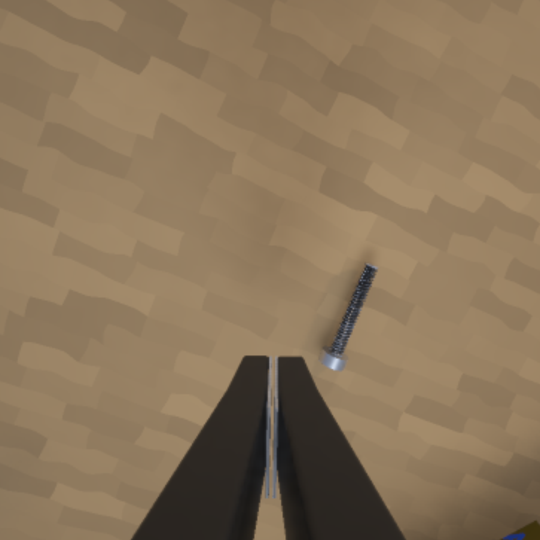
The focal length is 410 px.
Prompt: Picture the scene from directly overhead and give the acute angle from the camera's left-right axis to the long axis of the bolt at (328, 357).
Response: 69 degrees

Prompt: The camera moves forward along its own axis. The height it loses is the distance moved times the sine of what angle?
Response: 76 degrees

